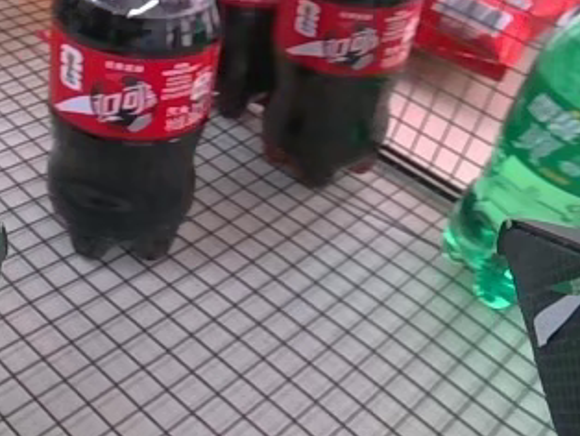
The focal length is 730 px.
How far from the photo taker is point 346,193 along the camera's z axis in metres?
0.383

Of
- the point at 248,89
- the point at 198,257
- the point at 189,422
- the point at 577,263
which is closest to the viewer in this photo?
the point at 577,263

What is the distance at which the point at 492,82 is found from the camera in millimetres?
485

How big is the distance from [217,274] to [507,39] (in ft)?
0.913

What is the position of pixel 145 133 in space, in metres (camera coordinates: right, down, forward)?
(-0.052, -0.031, 0.259)

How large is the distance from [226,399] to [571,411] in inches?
7.54

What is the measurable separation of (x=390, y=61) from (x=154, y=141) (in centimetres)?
12.3

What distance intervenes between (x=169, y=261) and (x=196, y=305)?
0.027 meters

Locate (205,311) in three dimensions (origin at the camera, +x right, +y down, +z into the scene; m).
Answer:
(-0.035, 0.038, 0.298)

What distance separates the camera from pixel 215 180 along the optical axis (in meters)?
0.367

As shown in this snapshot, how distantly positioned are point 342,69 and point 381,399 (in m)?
0.140

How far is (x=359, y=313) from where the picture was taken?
0.318 metres

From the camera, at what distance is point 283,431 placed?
0.263 m

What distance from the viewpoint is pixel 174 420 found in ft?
0.837

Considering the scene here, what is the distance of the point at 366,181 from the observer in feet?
1.290

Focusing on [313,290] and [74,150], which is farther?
[313,290]

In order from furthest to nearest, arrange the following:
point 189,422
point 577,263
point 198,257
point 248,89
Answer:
point 248,89 → point 198,257 → point 189,422 → point 577,263

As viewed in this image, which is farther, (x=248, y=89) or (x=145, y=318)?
(x=248, y=89)

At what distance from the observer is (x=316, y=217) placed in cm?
36.3

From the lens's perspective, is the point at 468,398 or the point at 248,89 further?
the point at 248,89

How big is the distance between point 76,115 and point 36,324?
0.083 m

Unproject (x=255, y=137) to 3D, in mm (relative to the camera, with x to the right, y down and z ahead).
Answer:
(-19, -44, 400)

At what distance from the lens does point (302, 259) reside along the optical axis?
33.7cm
